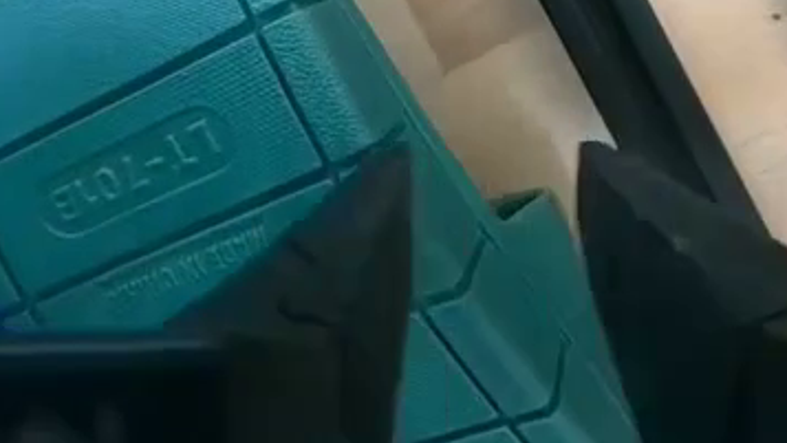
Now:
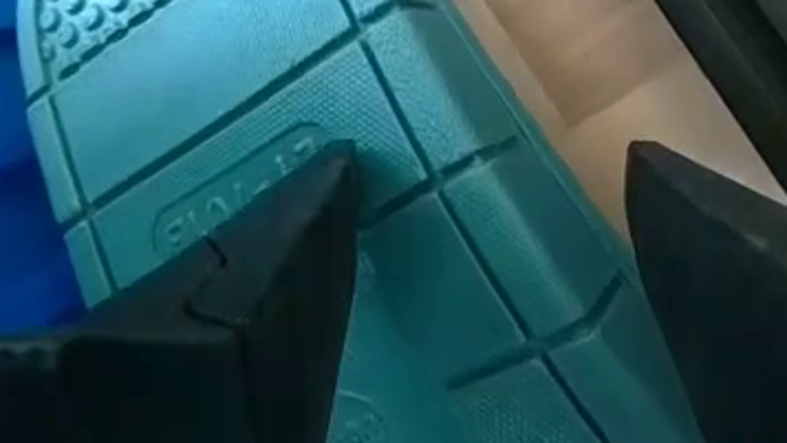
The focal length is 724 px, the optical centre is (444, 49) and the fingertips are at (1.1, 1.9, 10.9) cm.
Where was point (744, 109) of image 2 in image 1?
[585, 66]
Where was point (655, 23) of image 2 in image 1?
out of view
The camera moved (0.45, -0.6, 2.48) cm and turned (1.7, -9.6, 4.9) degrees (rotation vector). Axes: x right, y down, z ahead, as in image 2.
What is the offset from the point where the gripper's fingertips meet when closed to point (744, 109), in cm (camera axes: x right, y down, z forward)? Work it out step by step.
In image 1: (585, 66)
Lens distortion: small
Corrected for the turn = (585, 66) rotated by (-1.7, 9.6, -4.9) degrees = (718, 71)
Shift in y = 71 - 109 = -38 px
Pixels from centre = 71 - 49 = 22 px
Depth = (focal length × move down - pixels from centre × move ahead) / shift = (724 × (-0.6) - 22 × 2.48) / (-38) = (-434.4 - 54.56) / (-38) = -488.96 / (-38) = 12.9 cm
Right of the camera = (x - centre x) × depth / focal length = (744 - 444) × 12.9 / 724 = 5.3 cm
Down from the camera = (y - centre y) × depth / focal length = (109 - 49) × 12.9 / 724 = 1.1 cm
Offset = (right, down, depth) - fingertips = (5.3, 1.1, 12.9) - (1.1, 1.9, 10.9) = (4.2, -0.8, 2.0) cm
Between the fingers? no
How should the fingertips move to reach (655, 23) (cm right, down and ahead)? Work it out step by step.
In image 1: out of view, so can't triangulate
Depth ≈ 13.6 cm
Right of the camera = (x - centre x) × depth / focal length = (655 - 444) × 13.6 / 724 = 4.0 cm
Down from the camera = (y - centre y) × depth / focal length = (23 - 49) × 13.6 / 724 = -0.5 cm
Offset = (right, down, depth) - fingertips = (4.0, -0.5, 13.6) - (1.1, 1.9, 10.9) = (2.9, -2.4, 2.7) cm
Between the fingers? no
